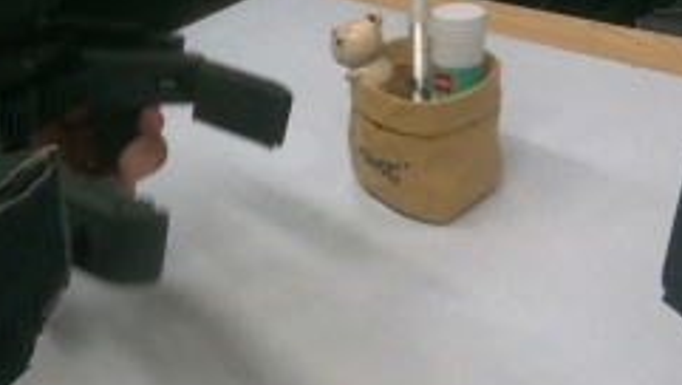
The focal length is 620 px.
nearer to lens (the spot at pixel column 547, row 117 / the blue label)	Blue label not found
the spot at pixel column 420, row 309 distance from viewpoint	29.0 centimeters
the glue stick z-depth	28.9 centimeters
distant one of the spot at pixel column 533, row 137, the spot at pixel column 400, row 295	The spot at pixel column 533, row 137
